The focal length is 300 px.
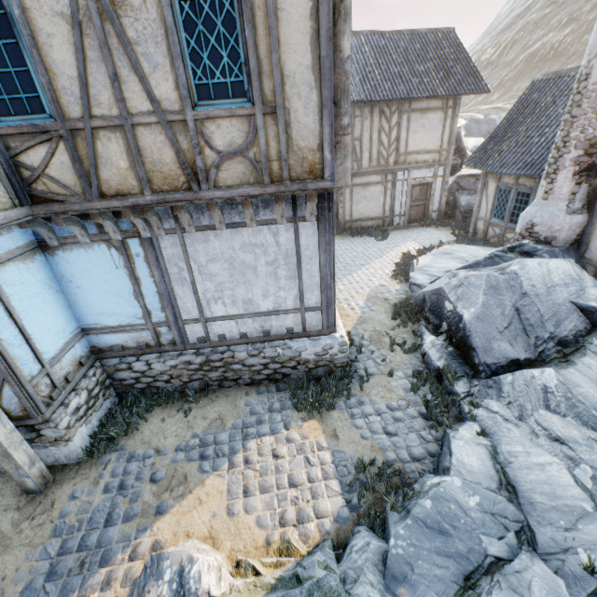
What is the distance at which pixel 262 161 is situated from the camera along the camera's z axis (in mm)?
4102

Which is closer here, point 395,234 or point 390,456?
point 390,456

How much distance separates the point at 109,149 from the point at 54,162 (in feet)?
2.49

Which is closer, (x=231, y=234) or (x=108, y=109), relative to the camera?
(x=108, y=109)

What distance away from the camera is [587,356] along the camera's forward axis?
6.31 metres

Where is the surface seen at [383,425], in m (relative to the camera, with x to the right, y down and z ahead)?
(1.54, 2.30, 5.39)

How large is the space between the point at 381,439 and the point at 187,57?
6.19 metres

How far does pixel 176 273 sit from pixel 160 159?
202 cm

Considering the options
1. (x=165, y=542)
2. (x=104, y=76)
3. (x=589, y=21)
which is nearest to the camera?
(x=104, y=76)

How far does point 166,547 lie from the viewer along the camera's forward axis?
13.1ft

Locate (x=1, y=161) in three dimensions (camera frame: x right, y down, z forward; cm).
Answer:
(-379, -174, 381)

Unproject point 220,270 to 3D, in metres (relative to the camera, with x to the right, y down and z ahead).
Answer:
(-1.42, -0.50, 5.46)

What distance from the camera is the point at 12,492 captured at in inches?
189

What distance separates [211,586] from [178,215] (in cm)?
486

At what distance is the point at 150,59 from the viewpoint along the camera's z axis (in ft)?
11.6

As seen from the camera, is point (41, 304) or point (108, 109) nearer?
point (108, 109)

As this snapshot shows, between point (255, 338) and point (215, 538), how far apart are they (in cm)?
323

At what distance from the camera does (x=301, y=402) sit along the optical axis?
18.8 ft

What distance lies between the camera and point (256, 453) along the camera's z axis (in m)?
5.10

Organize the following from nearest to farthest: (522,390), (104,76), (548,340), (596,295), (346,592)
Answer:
(346,592) < (104,76) < (522,390) < (548,340) < (596,295)

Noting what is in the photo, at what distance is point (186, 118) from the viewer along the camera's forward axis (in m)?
3.81

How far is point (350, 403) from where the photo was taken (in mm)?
5898

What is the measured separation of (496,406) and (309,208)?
483cm
